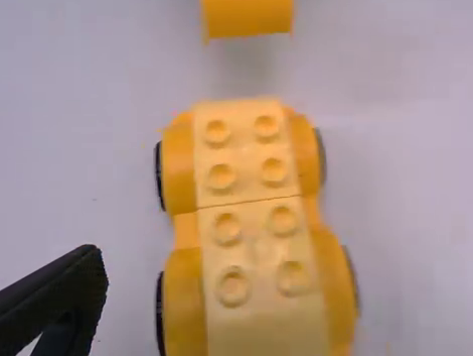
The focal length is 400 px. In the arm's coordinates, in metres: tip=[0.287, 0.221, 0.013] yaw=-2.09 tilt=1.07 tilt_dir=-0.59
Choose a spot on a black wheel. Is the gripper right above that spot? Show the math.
Black wheel: at (156, 150)
Spot straight below the gripper: (285, 283)
Offset right in the picture ~ -0.046 m
Offset up in the picture ~ 0.048 m
Picture right, in the arm's axes = (cos(yaw), sin(yaw)) = (cos(-2.09), sin(-2.09)) = (-0.496, -0.868)
Picture up, in the arm's axes = (-sin(yaw), cos(yaw)) = (0.868, -0.496)
Move = offset right * picture right + offset up * picture up = -0.046 * (-0.496, -0.868) + 0.048 * (0.868, -0.496) = (0.064, 0.016) m
Target = tip + move = (0.287, 0.221) + (0.064, 0.016) = (0.351, 0.237) m
Distance to move = sqrt(0.064**2 + 0.016**2) = 0.066 m
Lined up (within 0.02 m)? 0.066 >= 0.02, so no
